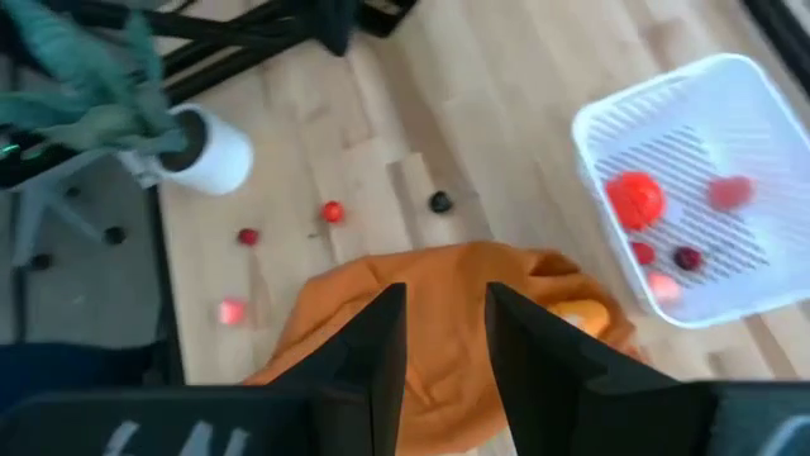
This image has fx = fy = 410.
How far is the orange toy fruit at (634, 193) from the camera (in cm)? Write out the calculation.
Actual size ≈ 5.1 cm
Endpoints: (624, 172), (650, 224)
Size in pixels = √((650 - 624)² + (224 - 172)²) = 58 px
Distance = focal length × actual size / size in pixels = 410 × 5.1 / 58 = 36.1 cm
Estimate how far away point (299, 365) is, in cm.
6.5
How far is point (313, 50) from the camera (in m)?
0.55
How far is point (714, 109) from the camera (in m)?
0.37
